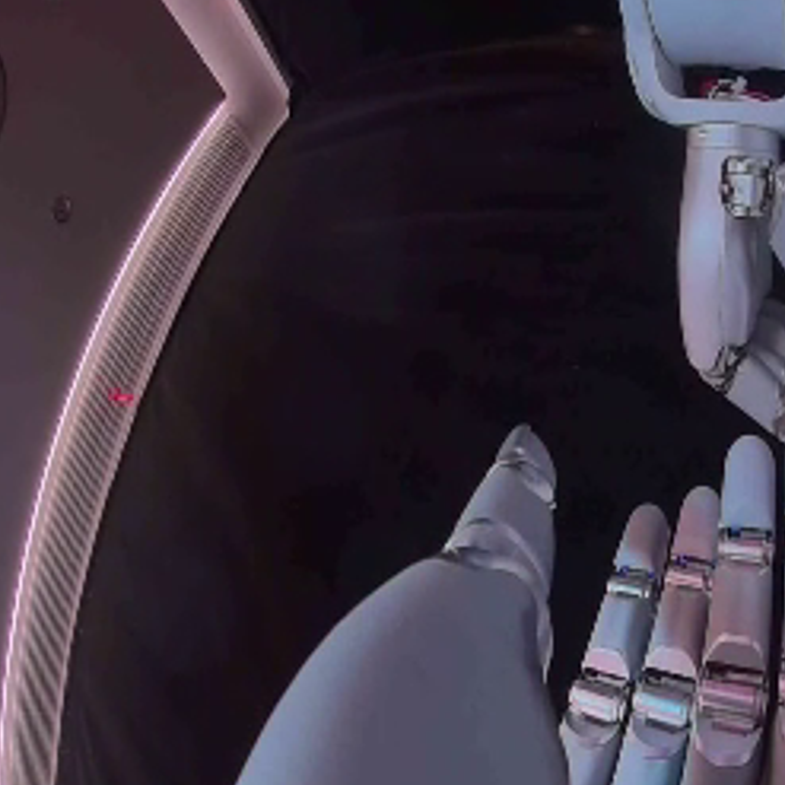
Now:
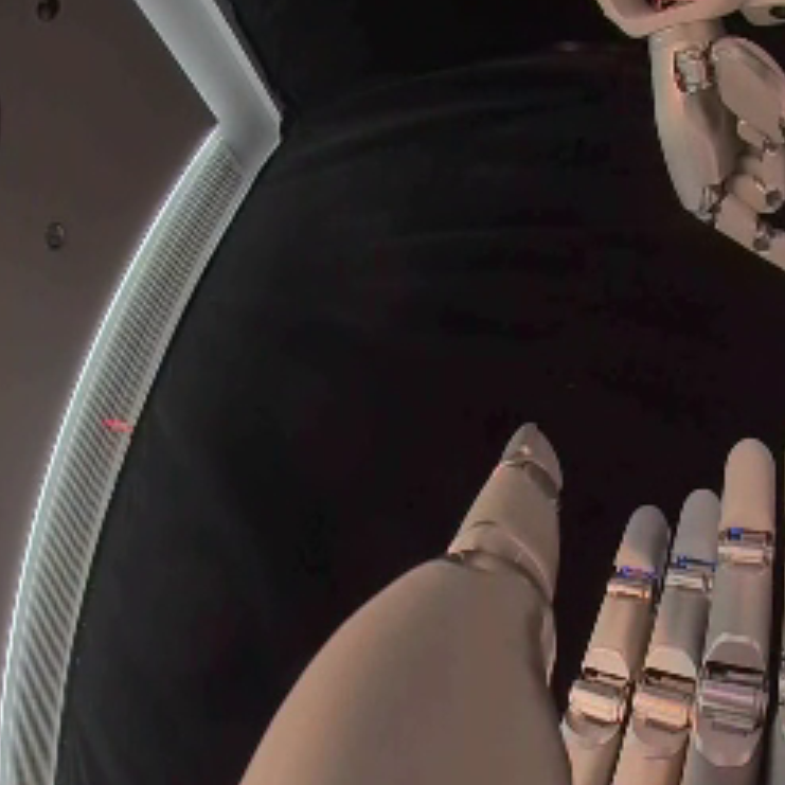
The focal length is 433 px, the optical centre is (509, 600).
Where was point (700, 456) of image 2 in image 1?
[699, 449]
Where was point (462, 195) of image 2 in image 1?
[469, 176]
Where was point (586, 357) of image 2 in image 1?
[589, 341]
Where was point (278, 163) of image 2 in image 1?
[285, 138]
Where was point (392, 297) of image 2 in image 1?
[398, 275]
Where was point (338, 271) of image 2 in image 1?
[345, 249]
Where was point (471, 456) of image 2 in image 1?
[475, 434]
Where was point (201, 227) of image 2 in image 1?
[207, 201]
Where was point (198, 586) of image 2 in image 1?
[203, 558]
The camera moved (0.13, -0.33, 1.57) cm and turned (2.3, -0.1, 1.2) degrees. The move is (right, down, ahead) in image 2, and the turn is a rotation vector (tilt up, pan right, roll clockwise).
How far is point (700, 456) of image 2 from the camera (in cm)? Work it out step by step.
In image 1: (699, 449)
Lens distortion: too large to triangulate
Depth ≈ 49.4 cm
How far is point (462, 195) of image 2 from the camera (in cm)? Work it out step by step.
In image 1: (469, 176)
Lens distortion: too large to triangulate
Depth ≈ 71.3 cm
